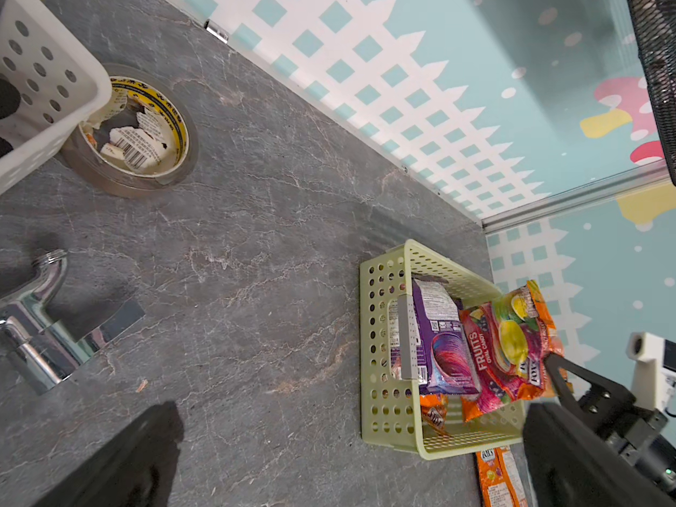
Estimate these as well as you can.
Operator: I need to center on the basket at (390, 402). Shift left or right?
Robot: The basket at (390, 402) lies to the gripper's right.
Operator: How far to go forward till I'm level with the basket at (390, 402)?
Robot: Only counting the approach direction, the basket at (390, 402) is forward of the fingertip plane by 19.5 cm.
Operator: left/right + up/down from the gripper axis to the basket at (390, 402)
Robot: The in-plane displacement from the gripper axis to the basket at (390, 402) amounts to 4.6 cm to the right and 23.9 cm down.
